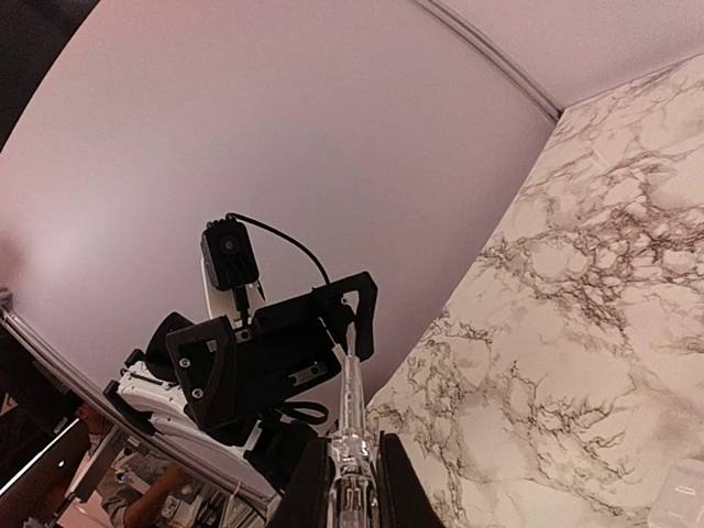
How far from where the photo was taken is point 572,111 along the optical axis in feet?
1.906

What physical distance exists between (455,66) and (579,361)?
0.611 meters

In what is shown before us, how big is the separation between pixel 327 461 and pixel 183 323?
282 millimetres

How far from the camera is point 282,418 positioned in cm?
45.1

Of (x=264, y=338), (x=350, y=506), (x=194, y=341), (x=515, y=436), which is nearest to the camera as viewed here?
(x=350, y=506)

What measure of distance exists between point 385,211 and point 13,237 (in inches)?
30.62

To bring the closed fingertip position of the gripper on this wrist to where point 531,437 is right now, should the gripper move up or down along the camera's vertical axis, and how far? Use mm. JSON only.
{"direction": "down", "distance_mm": 103}

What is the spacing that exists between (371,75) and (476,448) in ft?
2.055

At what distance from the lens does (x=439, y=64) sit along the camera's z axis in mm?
663

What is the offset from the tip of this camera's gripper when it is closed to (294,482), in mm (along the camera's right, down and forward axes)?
(-13, -5, -24)

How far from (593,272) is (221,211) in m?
0.572

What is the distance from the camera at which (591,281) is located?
0.332 metres

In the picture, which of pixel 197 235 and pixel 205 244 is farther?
pixel 197 235

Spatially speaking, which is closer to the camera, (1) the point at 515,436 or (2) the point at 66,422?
(1) the point at 515,436

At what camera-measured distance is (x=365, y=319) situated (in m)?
0.245

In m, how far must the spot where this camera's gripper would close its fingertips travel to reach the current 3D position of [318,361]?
0.190

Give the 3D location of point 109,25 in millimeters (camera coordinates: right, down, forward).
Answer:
(-490, -492, 580)

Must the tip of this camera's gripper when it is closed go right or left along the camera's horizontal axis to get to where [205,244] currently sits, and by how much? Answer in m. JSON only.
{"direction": "left", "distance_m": 0.108}

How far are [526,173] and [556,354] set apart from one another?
491mm

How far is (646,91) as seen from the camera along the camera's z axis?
1.270ft

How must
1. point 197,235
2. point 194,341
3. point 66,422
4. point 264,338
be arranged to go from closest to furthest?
1. point 194,341
2. point 264,338
3. point 197,235
4. point 66,422

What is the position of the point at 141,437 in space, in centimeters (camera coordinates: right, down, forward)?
(-40.2, 34.9, 62.4)

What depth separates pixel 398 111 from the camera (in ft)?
2.167

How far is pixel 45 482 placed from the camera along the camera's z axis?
10.394ft

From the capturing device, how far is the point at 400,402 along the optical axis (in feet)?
1.736

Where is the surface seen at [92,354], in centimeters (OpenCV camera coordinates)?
(-50.1, 18.6, 62.8)

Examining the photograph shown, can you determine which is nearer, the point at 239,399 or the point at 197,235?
the point at 239,399
